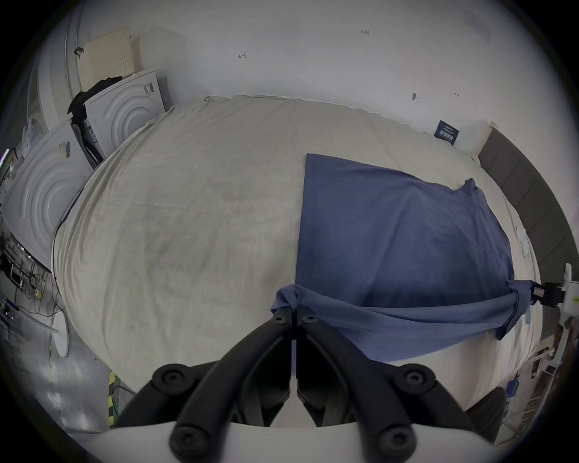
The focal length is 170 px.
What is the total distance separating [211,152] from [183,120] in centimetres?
41.2

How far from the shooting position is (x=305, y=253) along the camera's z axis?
226mm

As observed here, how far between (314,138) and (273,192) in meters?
0.24

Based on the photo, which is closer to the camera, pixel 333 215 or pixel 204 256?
pixel 204 256

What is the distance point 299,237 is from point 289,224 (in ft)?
0.09

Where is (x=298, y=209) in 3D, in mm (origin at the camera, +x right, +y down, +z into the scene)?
(13, -36, 266)

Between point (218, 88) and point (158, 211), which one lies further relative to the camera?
point (218, 88)

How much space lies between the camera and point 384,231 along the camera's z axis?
251 millimetres

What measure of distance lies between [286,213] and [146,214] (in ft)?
0.88

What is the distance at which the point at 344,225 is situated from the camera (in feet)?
0.83

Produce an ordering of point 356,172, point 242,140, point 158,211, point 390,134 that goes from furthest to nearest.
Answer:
point 390,134, point 242,140, point 356,172, point 158,211

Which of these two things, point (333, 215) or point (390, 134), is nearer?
point (333, 215)

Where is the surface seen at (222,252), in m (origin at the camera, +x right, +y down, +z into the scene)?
(-0.091, 0.027, 0.222)

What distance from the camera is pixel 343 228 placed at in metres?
0.25

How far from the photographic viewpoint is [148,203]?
10.46 inches

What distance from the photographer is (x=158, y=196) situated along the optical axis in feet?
0.91

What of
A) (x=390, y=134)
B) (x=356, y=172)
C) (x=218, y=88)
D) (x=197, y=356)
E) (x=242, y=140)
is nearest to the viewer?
(x=197, y=356)

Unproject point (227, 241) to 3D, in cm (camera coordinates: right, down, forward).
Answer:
(-8.7, 1.4, 23.1)

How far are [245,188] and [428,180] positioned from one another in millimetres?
453

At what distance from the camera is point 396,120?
2.394 ft

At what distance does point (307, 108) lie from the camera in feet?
1.91

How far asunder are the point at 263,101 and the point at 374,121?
0.49 meters

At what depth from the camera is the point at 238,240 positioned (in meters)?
0.23
